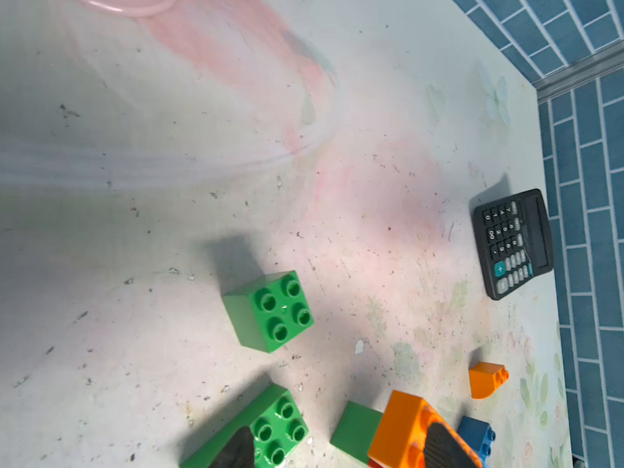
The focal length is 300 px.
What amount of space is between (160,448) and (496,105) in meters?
0.567

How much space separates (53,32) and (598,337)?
0.821 meters

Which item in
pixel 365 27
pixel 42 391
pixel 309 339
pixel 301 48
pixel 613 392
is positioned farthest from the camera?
pixel 613 392

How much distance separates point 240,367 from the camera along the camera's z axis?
0.183 m

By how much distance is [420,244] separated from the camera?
30.3 cm

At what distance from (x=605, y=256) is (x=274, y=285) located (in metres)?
0.697

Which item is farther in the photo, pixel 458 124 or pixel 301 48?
pixel 458 124

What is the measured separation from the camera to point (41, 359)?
0.138m

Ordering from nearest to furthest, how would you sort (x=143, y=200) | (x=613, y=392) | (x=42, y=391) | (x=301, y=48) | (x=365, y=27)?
(x=42, y=391) → (x=143, y=200) → (x=301, y=48) → (x=365, y=27) → (x=613, y=392)

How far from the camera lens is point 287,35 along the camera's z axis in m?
0.242

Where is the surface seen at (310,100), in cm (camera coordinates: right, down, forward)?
(0.0, -9.7, 24.6)

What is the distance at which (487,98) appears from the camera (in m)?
0.450

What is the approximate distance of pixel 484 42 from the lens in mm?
467

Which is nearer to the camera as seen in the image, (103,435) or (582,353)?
(103,435)

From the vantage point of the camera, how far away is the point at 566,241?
1.917 feet

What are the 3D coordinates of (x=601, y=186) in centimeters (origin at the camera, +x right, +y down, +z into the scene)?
(56.9, -8.7, 54.7)

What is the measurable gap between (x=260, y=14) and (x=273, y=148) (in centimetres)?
9.1

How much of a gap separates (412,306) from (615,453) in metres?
0.607

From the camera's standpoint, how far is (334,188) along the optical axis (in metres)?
0.247

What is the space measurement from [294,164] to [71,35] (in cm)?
12.7

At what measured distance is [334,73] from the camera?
0.870 ft

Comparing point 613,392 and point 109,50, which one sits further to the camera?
point 613,392

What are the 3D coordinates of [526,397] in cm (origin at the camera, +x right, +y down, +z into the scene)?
(32.3, 23.0, 40.7)
